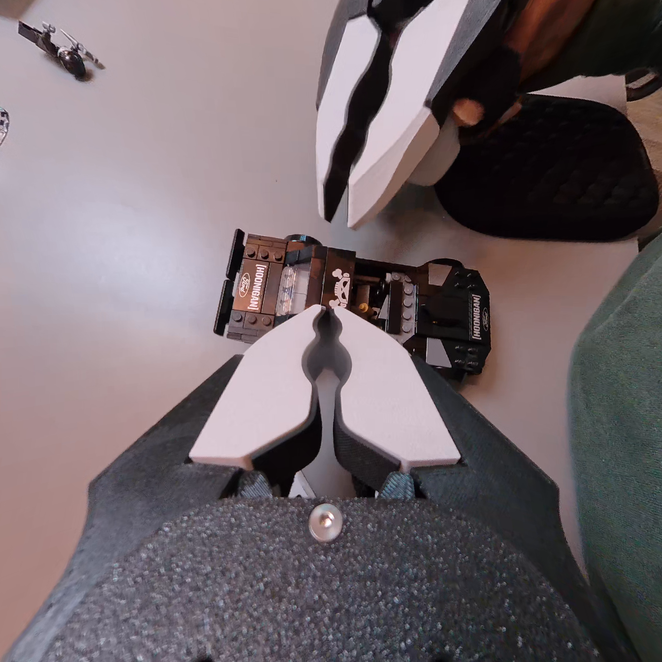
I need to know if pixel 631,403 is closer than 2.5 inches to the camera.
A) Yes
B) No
B
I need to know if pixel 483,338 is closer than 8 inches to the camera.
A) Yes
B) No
A
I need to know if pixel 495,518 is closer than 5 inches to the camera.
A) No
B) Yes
B
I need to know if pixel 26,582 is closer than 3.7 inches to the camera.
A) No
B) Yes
A
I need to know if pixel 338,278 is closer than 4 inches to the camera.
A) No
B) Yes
A
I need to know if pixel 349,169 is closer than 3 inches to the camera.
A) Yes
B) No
B
